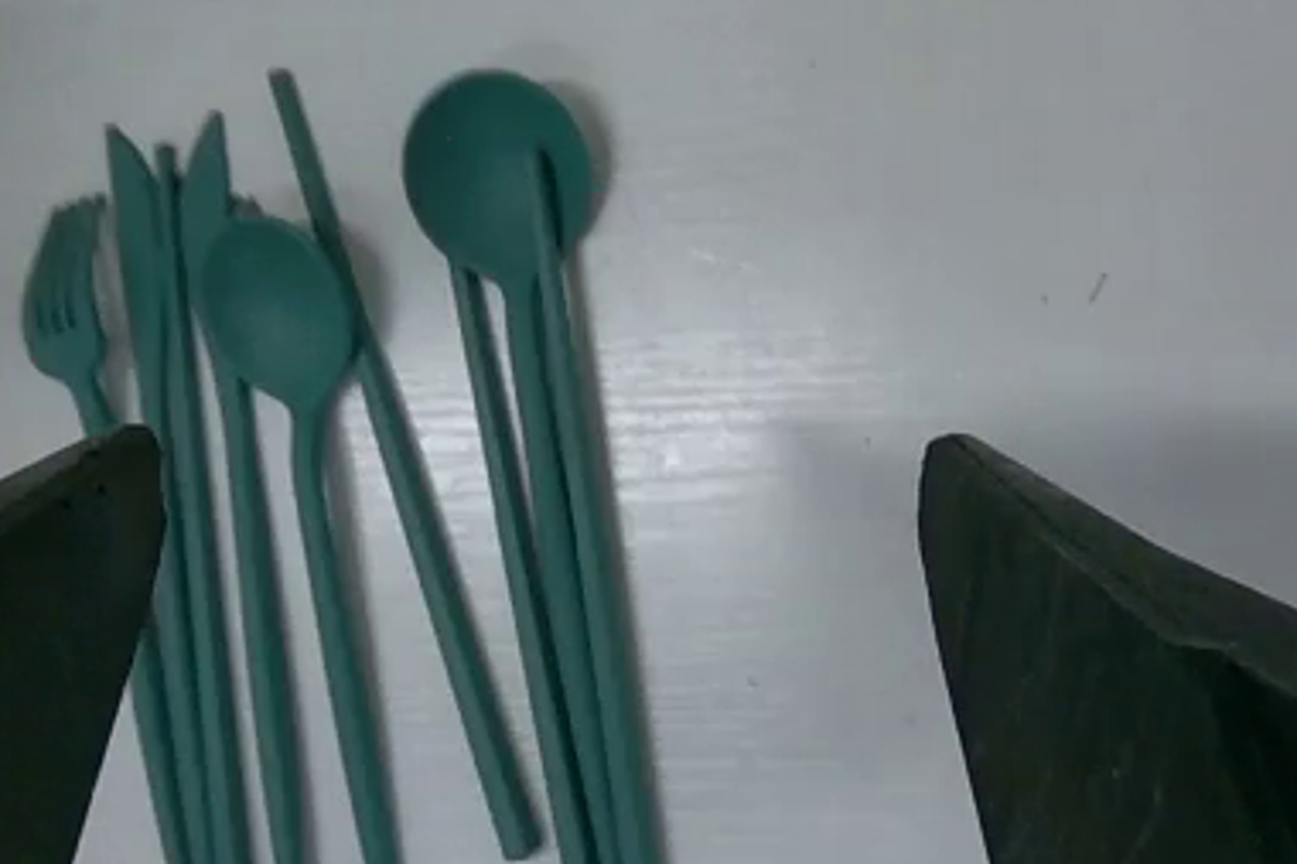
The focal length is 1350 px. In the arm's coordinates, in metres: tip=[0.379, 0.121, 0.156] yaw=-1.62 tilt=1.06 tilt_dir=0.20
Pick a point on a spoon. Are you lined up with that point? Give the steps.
Spoon: pixel (271, 291)
Where the gripper would land if it went straight down: (828, 470)
Gap right in the image ≈ -0.124 m
Gap up in the image ≈ 0.040 m
Image right, in the arm's axes = (cos(yaw), sin(yaw)) = (cos(-1.62), sin(-1.62)) = (-0.049, -0.999)
Image up, in the arm's axes = (-sin(yaw), cos(yaw)) = (0.999, -0.049)
Move = gap right * image right + gap up * image up = -0.124 * (-0.049, -0.999) + 0.040 * (0.999, -0.049) = (0.046, 0.122) m
Goal = tip + move = (0.379, 0.121) + (0.046, 0.122) = (0.425, 0.243) m
Length of the move = sqrt(0.046^2 + 0.122^2) = 0.130 m
Lined up (within 0.02 m)? 0.130 >= 0.02, so no
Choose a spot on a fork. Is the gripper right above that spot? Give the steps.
Fork: pixel (66, 343)
Where the gripper would land if it went straight down: (828, 470)
Gap right in the image ≈ -0.184 m
Gap up in the image ≈ 0.031 m
Image right, in the arm's axes = (cos(yaw), sin(yaw)) = (cos(-1.62), sin(-1.62)) = (-0.049, -0.999)
Image up, in the arm's axes = (-sin(yaw), cos(yaw)) = (0.999, -0.049)
Move = gap right * image right + gap up * image up = -0.184 * (-0.049, -0.999) + 0.031 * (0.999, -0.049) = (0.040, 0.182) m
Goal = tip + move = (0.379, 0.121) + (0.040, 0.182) = (0.419, 0.303) m
Length of the move = sqrt(0.040^2 + 0.182^2) = 0.186 m
Lined up (within 0.02 m)? 0.186 >= 0.02, so no
